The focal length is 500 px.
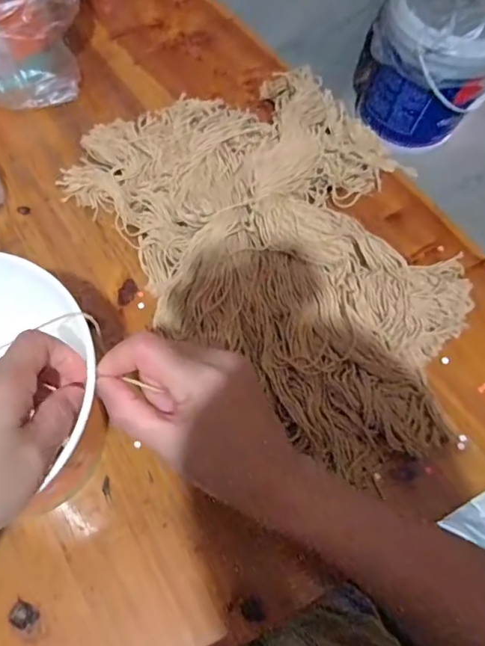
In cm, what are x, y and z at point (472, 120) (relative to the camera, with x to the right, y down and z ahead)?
(62.4, -57.2, 151.8)

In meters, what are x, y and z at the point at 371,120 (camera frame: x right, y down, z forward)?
(0.342, -0.567, 1.458)

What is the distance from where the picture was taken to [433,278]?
0.449m

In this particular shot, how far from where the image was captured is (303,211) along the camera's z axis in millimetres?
435

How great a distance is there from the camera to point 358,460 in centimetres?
38.2

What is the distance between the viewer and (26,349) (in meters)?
0.243

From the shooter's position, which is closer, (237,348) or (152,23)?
(237,348)

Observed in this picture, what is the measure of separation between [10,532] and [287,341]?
0.844 ft

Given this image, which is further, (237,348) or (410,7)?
(410,7)

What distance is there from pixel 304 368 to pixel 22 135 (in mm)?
399

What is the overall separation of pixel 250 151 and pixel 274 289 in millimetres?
144

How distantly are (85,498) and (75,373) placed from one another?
0.448 feet

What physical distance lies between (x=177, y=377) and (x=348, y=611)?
20.8 cm

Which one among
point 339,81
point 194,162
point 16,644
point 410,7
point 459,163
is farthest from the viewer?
point 459,163

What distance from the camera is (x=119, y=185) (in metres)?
0.482

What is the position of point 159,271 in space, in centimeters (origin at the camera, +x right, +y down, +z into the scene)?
(-8.0, -4.7, 44.7)

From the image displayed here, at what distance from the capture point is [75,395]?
0.273 metres

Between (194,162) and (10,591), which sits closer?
(10,591)

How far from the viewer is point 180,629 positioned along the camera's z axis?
339 millimetres

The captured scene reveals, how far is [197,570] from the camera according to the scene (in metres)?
0.355

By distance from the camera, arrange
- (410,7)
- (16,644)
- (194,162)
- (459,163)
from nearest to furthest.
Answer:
(16,644) < (194,162) < (410,7) < (459,163)

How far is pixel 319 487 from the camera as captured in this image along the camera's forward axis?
37.2cm

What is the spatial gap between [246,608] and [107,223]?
1.135 feet
